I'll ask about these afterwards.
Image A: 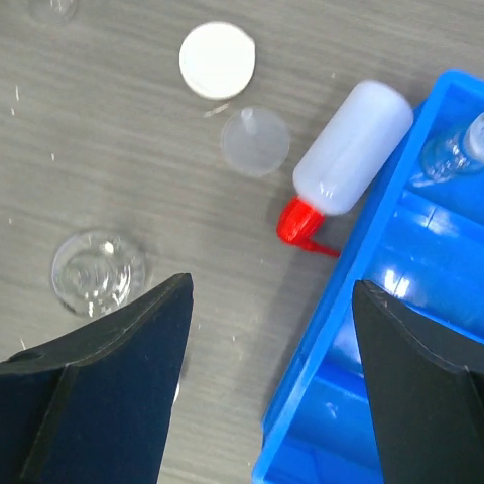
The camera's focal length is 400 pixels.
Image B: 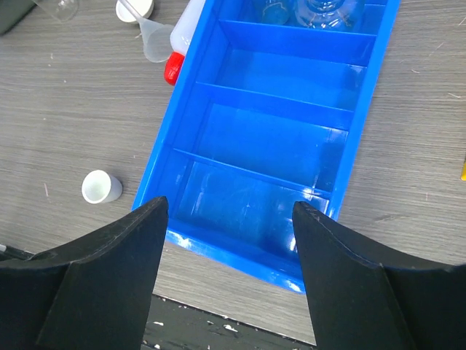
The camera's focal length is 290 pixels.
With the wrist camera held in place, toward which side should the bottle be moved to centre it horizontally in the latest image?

left

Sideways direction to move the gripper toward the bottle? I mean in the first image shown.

right

